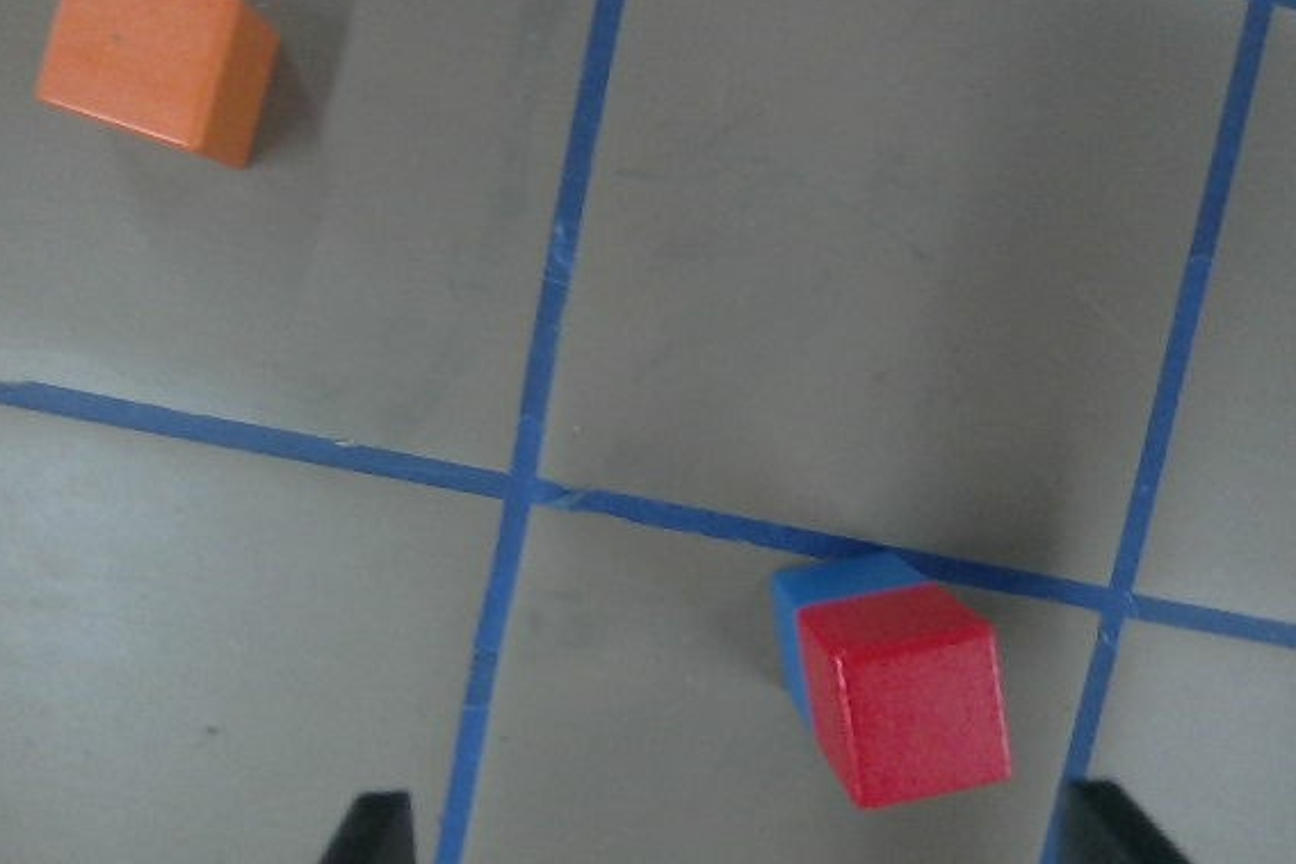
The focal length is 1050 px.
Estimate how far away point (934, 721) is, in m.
0.32
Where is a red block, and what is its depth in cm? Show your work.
Position in the image: (902, 666)
Edge pixels: (888, 593), (924, 795)
Apparent size = √((924 - 888)² + (795 - 593)²) = 205 px
Physical size ≈ 6.3 cm
Distance from the camera = focal length · physical size / apparent size = 1050 · 6.3 / 205 = 32.3 cm
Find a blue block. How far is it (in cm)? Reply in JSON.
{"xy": [840, 580], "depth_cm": 37.8}
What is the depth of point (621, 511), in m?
0.39
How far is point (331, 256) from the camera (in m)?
0.37
